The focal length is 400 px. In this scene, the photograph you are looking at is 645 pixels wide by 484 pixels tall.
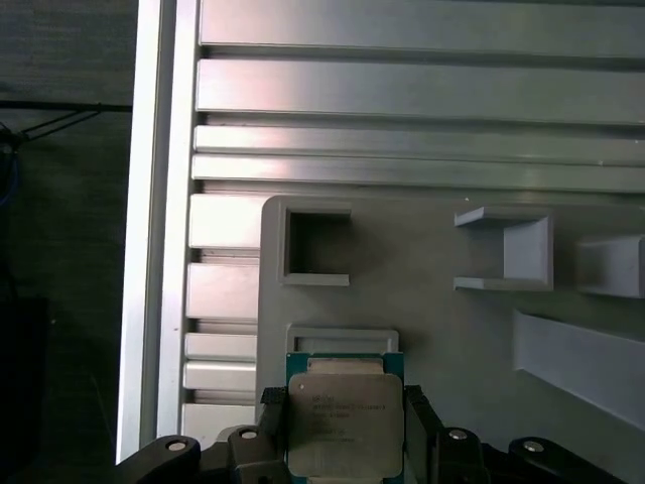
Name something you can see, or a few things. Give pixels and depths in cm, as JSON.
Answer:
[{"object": "cpu", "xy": [345, 425], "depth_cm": 14.7}]

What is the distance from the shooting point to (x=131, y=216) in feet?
0.756

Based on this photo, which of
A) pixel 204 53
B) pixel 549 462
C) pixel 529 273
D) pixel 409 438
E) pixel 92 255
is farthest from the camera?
pixel 92 255

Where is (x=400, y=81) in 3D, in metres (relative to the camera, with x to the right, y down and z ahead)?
(0.047, -0.096, 0.233)

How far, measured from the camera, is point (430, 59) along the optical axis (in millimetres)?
237

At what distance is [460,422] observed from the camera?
21.7 centimetres

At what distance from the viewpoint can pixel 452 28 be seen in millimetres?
234

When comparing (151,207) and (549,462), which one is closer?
(549,462)

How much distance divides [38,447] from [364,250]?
124.8cm

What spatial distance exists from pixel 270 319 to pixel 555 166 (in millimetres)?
186

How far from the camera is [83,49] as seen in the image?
1.128 metres

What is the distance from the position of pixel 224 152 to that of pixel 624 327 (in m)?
0.247

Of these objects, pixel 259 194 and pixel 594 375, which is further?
pixel 259 194

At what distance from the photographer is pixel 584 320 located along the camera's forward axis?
22.0cm

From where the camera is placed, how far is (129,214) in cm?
23.1

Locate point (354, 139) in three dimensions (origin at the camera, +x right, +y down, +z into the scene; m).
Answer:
(0.020, -0.062, 0.233)

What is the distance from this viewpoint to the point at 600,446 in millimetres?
217

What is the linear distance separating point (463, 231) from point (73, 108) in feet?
3.399
